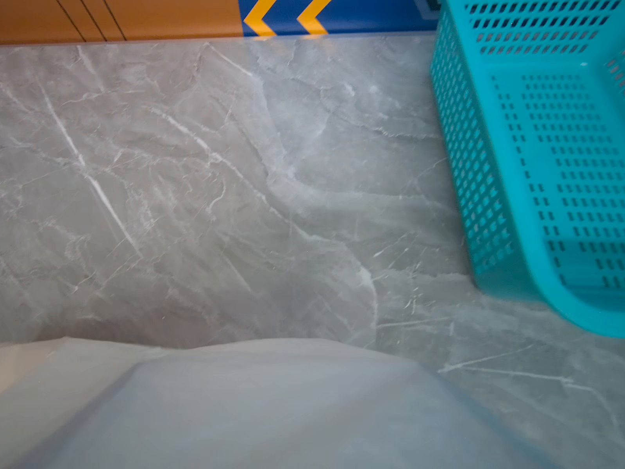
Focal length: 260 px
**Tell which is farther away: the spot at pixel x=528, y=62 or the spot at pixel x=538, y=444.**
The spot at pixel x=528, y=62

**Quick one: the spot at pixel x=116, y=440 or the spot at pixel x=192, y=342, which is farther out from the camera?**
The spot at pixel x=192, y=342

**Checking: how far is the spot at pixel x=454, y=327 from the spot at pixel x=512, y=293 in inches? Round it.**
2 in

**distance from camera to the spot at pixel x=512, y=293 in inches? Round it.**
9 in

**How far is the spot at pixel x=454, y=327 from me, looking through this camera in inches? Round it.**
10 in

